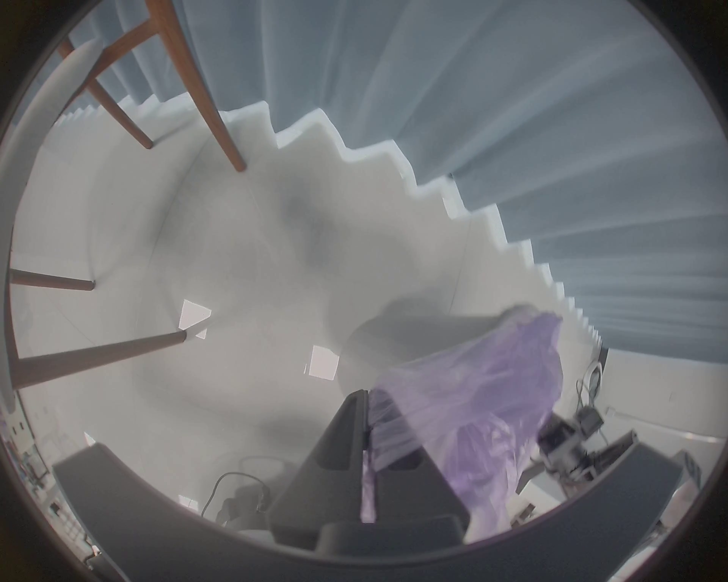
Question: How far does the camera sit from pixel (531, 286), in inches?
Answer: About 26.9 inches

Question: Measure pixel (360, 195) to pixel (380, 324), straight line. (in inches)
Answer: About 12.9 inches

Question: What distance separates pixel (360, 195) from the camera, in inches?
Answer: About 18.3 inches

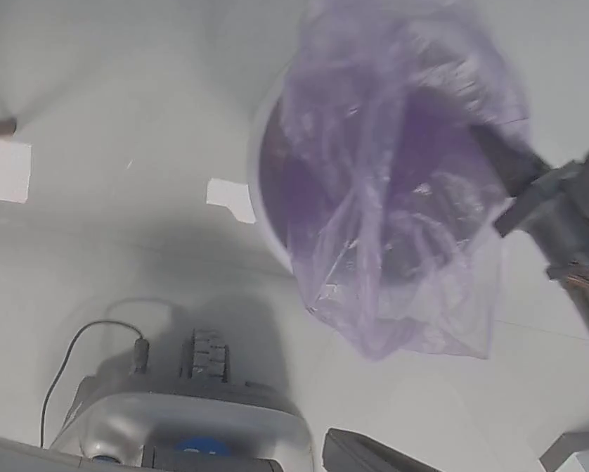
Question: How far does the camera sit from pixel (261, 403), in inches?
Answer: About 20.2 inches

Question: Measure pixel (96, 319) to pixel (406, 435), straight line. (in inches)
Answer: About 33.4 inches

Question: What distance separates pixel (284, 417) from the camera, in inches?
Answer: About 20.2 inches

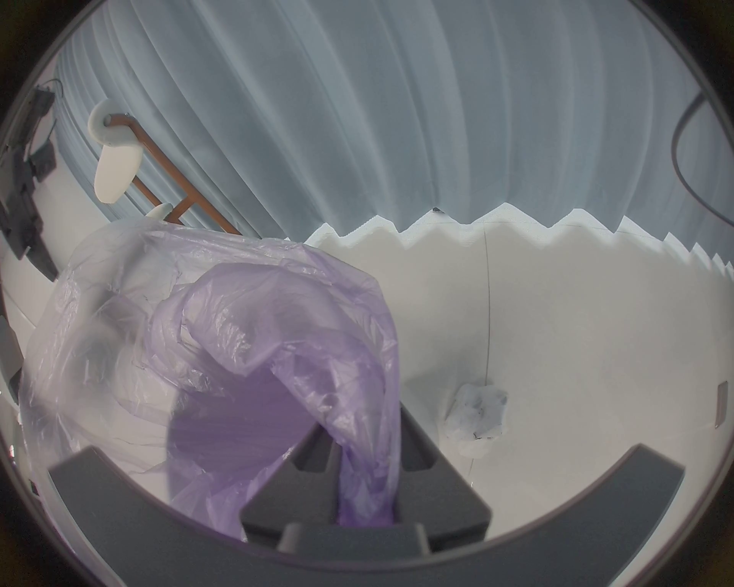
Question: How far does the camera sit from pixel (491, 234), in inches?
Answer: About 17.2 inches

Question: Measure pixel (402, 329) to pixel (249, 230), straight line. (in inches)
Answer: About 28.0 inches

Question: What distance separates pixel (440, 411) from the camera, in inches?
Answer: About 11.2 inches

